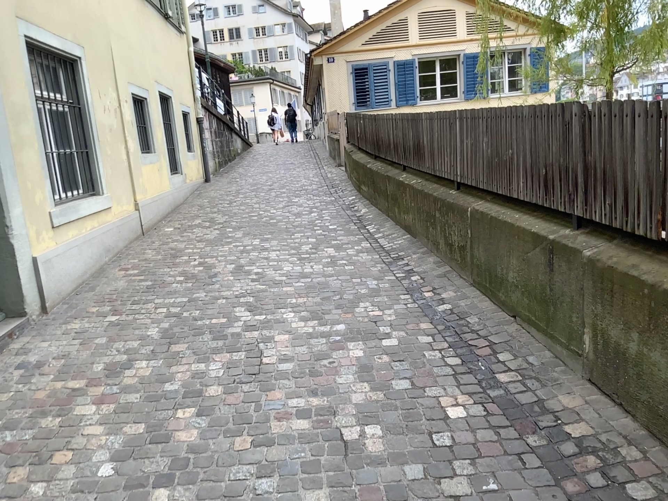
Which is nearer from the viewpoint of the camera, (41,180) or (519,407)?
(519,407)

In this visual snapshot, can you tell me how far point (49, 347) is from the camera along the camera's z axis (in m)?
3.60

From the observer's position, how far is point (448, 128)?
15.4 ft

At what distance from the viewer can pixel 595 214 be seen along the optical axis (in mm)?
2738

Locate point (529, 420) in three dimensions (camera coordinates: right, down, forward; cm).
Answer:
(91, 77, 251)

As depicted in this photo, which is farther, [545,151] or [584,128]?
[545,151]

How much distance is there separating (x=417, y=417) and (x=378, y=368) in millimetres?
539

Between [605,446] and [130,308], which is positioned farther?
[130,308]

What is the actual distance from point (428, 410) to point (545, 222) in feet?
4.31

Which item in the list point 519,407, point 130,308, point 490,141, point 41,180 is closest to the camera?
point 519,407

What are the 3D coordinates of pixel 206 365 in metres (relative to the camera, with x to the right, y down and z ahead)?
(-0.71, 0.67, 3.23)

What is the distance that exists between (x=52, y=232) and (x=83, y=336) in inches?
52.0

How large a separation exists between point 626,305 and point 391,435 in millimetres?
1163

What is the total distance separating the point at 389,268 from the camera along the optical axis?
193 inches

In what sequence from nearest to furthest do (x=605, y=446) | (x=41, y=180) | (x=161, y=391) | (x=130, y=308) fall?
(x=605, y=446) → (x=161, y=391) → (x=130, y=308) → (x=41, y=180)

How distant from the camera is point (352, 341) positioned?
3455mm

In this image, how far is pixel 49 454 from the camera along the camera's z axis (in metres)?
2.41

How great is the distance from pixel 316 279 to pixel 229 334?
123 centimetres

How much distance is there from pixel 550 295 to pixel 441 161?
7.26 ft

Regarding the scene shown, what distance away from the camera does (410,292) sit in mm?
4266

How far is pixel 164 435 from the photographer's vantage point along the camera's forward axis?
8.34 feet

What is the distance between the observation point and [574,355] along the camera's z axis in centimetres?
290

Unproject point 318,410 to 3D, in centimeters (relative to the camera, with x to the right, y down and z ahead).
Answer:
(-5, 77, 270)
